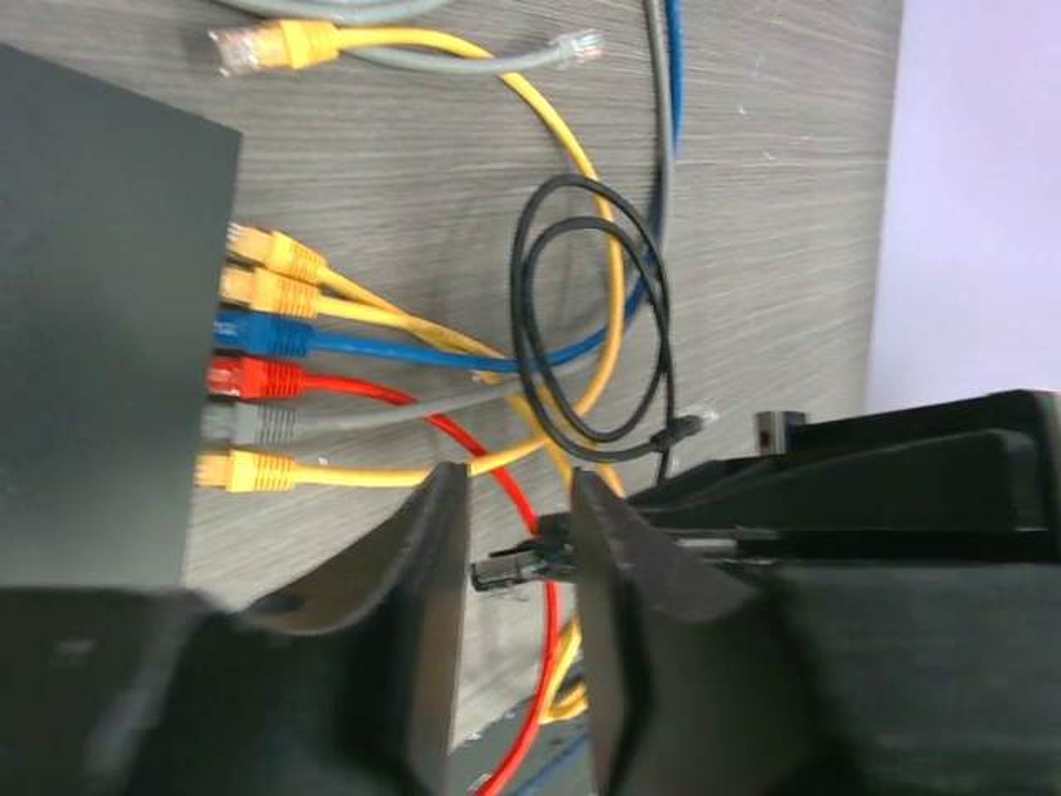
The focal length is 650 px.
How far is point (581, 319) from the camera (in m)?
0.343
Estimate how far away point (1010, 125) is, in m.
0.562
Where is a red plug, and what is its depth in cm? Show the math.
Location: (234, 377)
Opposite edges: (208, 378), (305, 378)
Size in pixels = 305 − 208 = 97 px
True size ≈ 3.1 cm
Depth = focal length × true size ÷ size in pixels = 650 × 3.1 ÷ 97 = 20.8 cm
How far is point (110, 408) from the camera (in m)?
0.172
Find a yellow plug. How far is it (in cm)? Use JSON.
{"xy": [282, 42], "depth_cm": 19.1}
